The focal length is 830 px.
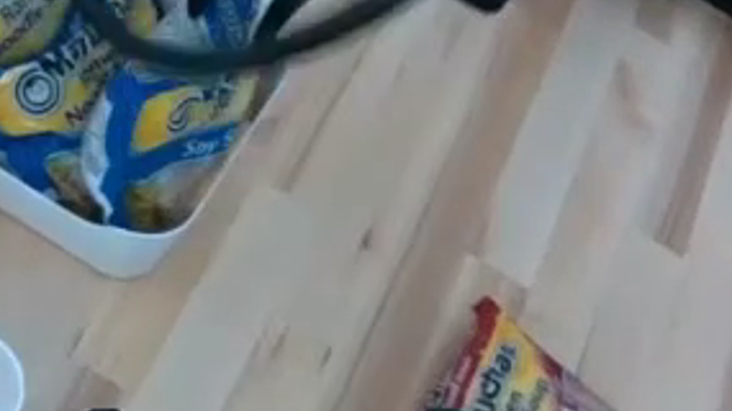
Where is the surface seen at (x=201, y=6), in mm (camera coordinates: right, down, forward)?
(-70, -84, 356)

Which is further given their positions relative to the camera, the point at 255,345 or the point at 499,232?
the point at 499,232

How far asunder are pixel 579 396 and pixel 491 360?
0.052 m

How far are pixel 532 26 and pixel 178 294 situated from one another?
12.91 inches

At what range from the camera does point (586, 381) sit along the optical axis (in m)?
0.520

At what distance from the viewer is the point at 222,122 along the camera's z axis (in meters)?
0.378

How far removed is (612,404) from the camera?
0.521 metres

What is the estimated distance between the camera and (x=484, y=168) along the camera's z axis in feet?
1.833

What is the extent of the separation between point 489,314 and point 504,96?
0.171 meters

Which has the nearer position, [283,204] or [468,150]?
[283,204]

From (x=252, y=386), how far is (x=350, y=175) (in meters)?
0.148

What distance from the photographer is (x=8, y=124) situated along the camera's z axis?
1.178 feet

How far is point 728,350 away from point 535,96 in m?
0.203

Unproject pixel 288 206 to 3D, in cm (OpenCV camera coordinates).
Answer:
(-4.7, 0.1, 49.3)

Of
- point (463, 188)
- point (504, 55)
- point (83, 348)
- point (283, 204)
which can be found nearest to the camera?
point (83, 348)

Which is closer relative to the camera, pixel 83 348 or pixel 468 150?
pixel 83 348

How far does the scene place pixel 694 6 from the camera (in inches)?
27.40

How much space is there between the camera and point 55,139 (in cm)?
36.9

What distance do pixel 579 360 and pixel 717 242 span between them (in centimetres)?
14.7

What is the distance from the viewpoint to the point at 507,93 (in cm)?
59.2

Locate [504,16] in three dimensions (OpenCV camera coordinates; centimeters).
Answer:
(9.0, -12.8, 62.1)

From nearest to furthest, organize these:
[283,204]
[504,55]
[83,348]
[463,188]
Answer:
[83,348] < [283,204] < [463,188] < [504,55]

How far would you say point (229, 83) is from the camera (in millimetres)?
368
